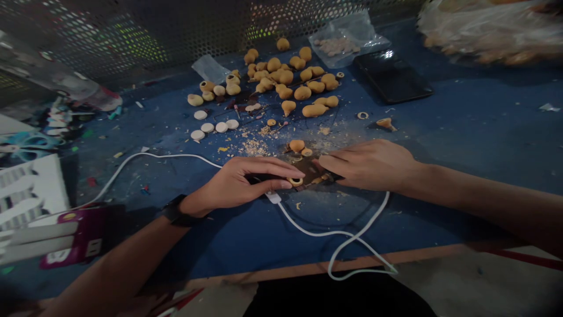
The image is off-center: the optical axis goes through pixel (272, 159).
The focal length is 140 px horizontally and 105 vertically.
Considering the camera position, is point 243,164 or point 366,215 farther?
point 366,215

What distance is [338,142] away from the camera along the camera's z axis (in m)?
0.237

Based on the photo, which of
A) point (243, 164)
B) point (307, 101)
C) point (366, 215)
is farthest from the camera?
point (307, 101)

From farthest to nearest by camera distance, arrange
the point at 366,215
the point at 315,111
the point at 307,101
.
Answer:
the point at 307,101
the point at 315,111
the point at 366,215

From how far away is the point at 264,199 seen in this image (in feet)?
0.725

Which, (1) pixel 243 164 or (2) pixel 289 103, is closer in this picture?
(1) pixel 243 164

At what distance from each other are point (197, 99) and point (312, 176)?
31.2cm

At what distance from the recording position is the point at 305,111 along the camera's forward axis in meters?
0.249

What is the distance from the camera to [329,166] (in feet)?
0.581

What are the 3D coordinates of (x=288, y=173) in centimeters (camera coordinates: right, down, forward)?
(1.9, 2.2, 17.0)

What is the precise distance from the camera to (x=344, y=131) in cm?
24.4

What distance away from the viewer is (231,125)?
0.273 metres

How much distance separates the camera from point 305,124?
259mm

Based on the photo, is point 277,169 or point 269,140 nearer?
point 277,169

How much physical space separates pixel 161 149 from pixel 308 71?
0.366 metres

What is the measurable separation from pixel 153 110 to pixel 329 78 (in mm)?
398

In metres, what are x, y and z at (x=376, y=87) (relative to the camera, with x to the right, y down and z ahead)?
(0.195, -0.181, 0.262)

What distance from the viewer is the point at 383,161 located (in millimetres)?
151

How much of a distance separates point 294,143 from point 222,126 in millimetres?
150

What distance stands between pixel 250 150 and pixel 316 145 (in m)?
0.116

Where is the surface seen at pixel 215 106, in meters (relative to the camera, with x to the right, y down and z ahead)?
(-0.125, -0.154, 0.304)

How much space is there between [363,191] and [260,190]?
6.02 inches

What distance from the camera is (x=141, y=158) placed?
0.285 metres
